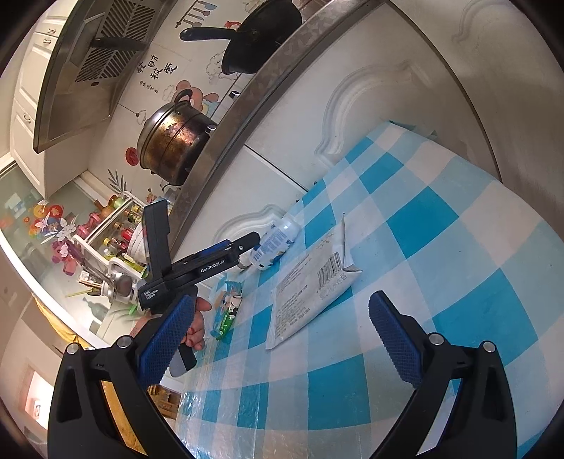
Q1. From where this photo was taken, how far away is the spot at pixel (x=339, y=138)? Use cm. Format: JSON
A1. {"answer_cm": 35.6}

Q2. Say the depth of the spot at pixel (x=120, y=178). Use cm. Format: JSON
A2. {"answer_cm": 96.8}

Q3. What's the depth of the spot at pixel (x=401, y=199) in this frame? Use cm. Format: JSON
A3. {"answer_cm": 19.2}

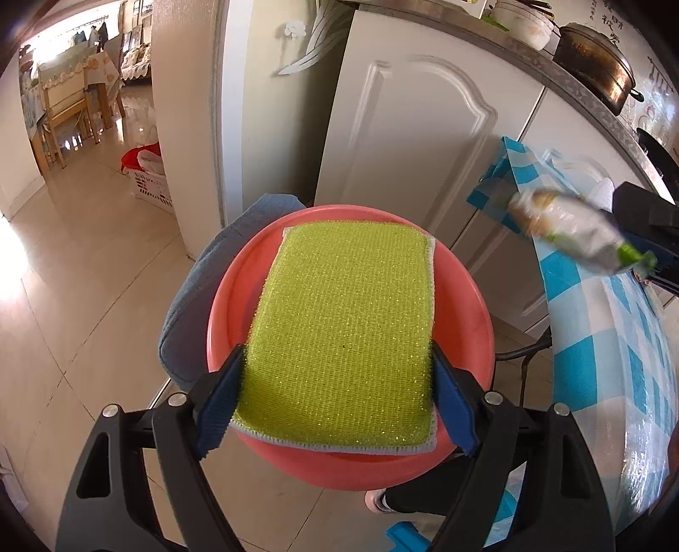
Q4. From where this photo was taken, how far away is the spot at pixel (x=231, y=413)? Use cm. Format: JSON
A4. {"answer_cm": 8.6}

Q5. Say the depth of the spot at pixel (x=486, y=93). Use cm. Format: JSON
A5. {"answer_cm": 34.1}

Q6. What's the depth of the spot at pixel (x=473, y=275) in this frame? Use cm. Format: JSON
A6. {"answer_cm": 66.6}

